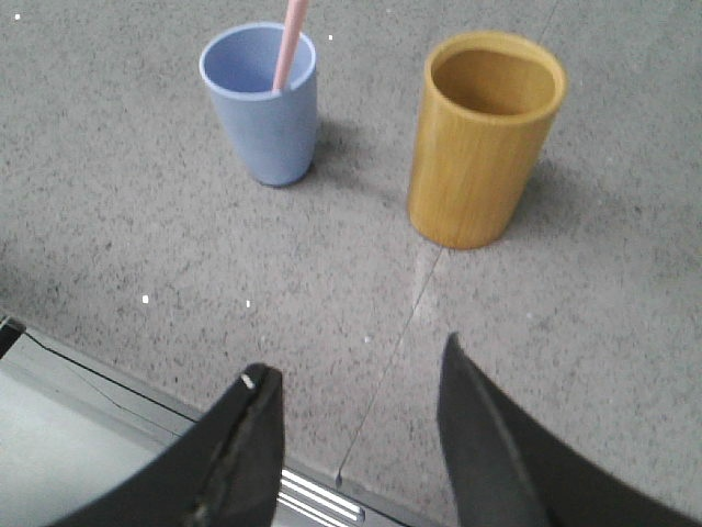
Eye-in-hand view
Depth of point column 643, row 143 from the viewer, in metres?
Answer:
0.457
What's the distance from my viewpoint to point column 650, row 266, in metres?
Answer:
0.392
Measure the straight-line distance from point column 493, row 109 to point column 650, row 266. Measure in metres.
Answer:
0.162
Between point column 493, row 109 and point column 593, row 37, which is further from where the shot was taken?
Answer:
point column 593, row 37
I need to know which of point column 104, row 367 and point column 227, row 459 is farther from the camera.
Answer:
point column 104, row 367
